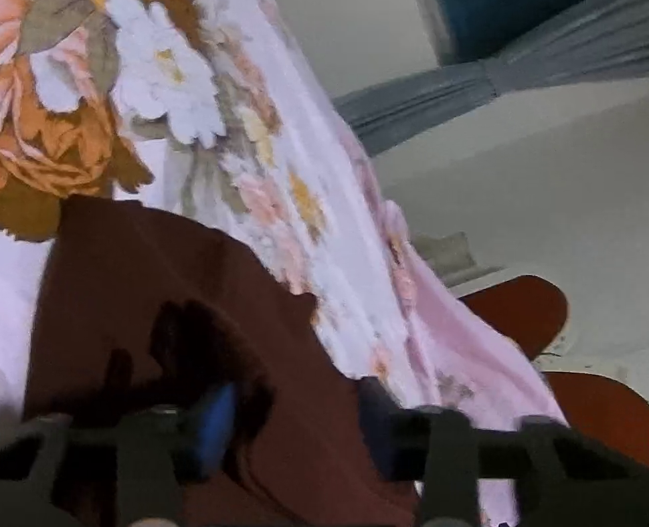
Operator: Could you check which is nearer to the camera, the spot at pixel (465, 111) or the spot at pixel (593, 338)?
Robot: spot at pixel (593, 338)
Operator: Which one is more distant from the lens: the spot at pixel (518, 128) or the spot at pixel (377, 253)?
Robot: spot at pixel (518, 128)
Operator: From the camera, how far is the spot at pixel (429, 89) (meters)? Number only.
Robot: 1.72
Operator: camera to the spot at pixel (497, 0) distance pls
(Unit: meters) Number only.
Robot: 1.62
